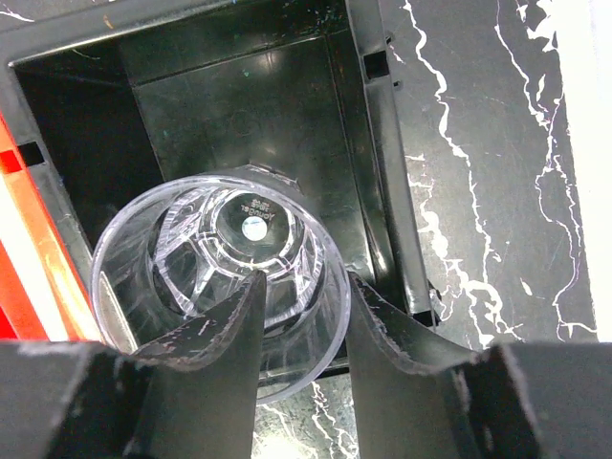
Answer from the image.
**Question:** Am I right that point (291, 348) is closer to the camera than point (290, 156), or not?
**Answer:** Yes.

**Question:** i need the depth for point (486, 97)
**Answer:** 18.8 centimeters.

**Question:** Please report the distance between the lens and point (372, 424).
**Answer:** 8.5 centimeters.

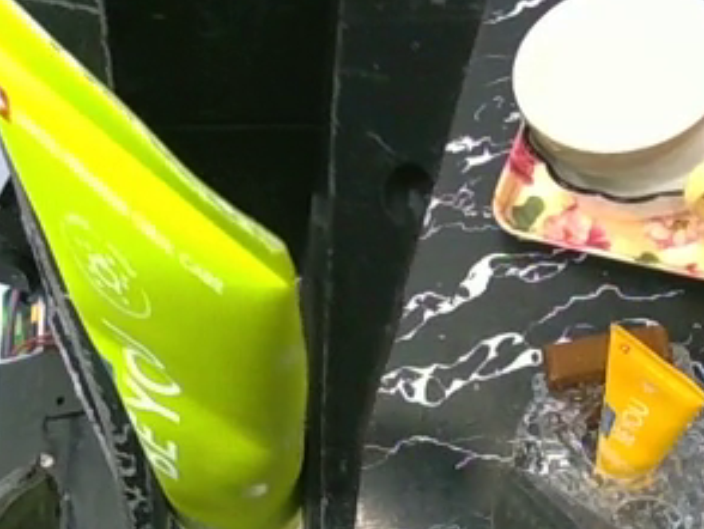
**Question:** Am I right that point (178, 37) is closer to the camera than point (499, 266), or not?
**Answer:** Yes.

**Question:** i need the depth for point (681, 8)
**Answer:** 54.6 centimeters.

**Question:** Please report the distance between the lens and point (621, 264).
**Answer:** 56.9 centimeters.

